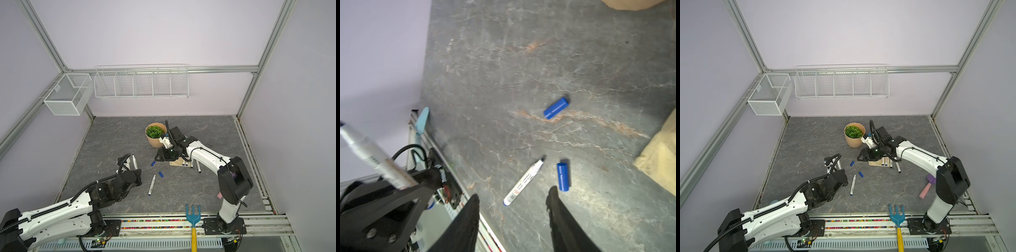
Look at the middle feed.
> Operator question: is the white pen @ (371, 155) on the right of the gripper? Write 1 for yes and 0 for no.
0
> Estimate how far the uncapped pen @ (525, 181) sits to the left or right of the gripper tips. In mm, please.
right: 20 mm
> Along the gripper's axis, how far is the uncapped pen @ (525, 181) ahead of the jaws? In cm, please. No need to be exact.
10 cm
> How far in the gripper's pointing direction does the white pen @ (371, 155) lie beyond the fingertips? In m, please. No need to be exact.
0.03 m
